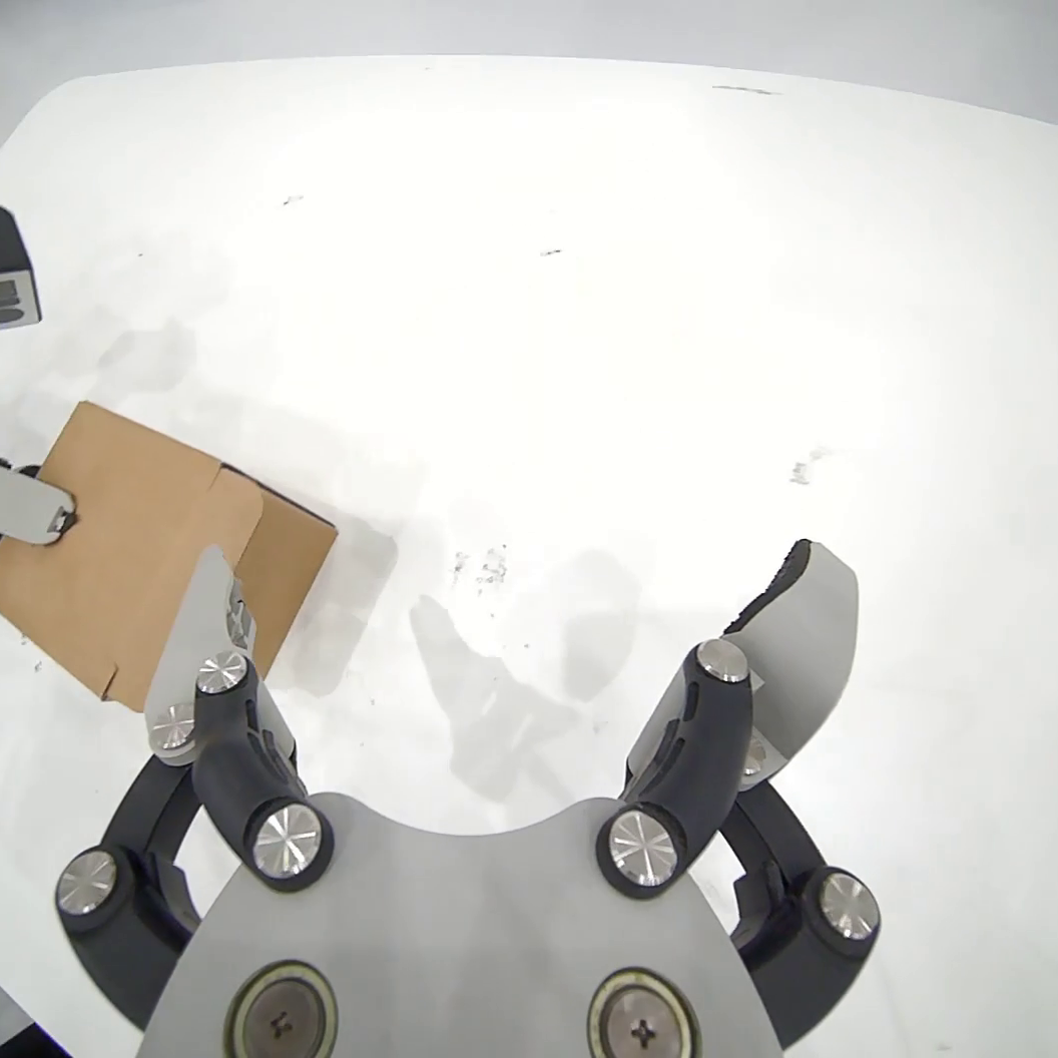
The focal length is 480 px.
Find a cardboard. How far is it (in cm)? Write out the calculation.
Location: (99, 596)
Edge pixels: (89, 688), (215, 459)
Size in the image = sqrt((215 - 89)**2 + (688 - 459)**2) = 261 px
Actual size ~ 9.6 cm
Depth = focal length * actual size / size in the image = 480 * 9.6 / 261 = 17.7 cm
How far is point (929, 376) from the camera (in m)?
0.195
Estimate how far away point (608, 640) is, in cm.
19.5
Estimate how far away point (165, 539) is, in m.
0.175
